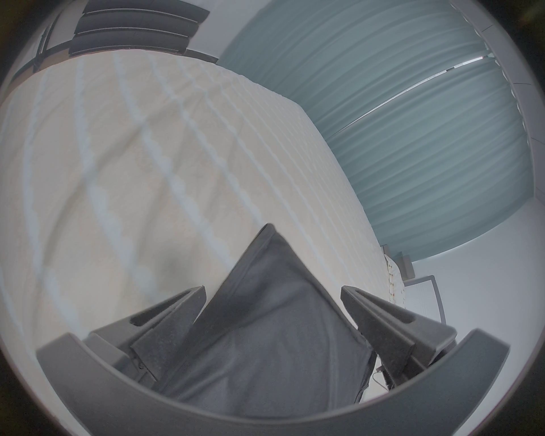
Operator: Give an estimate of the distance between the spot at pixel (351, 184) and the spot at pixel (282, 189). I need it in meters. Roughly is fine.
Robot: approx. 1.32 meters
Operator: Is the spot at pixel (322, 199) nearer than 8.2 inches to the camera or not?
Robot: no
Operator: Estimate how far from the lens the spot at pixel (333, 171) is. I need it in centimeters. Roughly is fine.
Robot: approx. 72 centimeters
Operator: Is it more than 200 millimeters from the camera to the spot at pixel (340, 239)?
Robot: yes
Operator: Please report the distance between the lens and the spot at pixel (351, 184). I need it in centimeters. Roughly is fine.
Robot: approx. 133 centimeters
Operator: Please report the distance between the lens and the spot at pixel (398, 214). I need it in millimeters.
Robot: approx. 1231 millimeters
